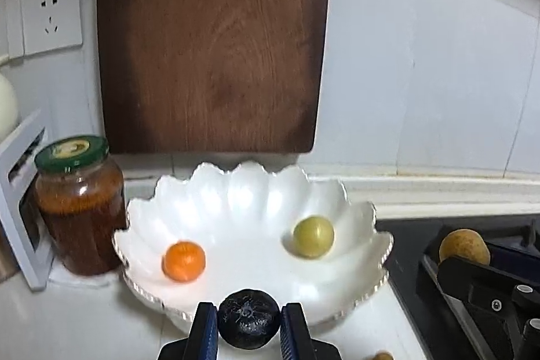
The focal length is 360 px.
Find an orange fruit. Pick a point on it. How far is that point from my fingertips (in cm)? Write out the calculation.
Where the fingertips would meet: at (247, 314), depth ≈ 13.1 cm
Orange fruit: at (183, 261), depth ≈ 36.1 cm
Ahead = object depth - fingertip depth = 36.1 - 13.1 = 23.0 cm
Right of the fingertips ≈ -6.6 cm
Down from the fingertips ≈ 0.6 cm
Total distance = √(ahead² + right² + down²) = √(23.0² + (-6.6)² + 0.6²) = 23.9 cm
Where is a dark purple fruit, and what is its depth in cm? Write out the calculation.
Pixel: (247, 319)
Opposite edges: (249, 289), (249, 349)
Size in the image = 349 - 289 = 60 px
Actual size ≈ 2.1 cm
Distance from the camera = focal length · actual size / size in the image = 360 · 2.1 / 60 = 12.6 cm
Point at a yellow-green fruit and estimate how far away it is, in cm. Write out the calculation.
Pixel: (313, 237)
Opposite edges: (313, 215), (313, 259)
Size in the image = 259 - 215 = 44 px
Actual size ≈ 4.9 cm
Distance from the camera = focal length · actual size / size in the image = 360 · 4.9 / 44 = 40.1 cm
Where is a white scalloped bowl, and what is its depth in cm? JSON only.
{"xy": [345, 286], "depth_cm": 36.0}
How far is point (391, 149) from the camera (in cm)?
50.1
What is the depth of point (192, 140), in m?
0.434
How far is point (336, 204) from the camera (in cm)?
43.7
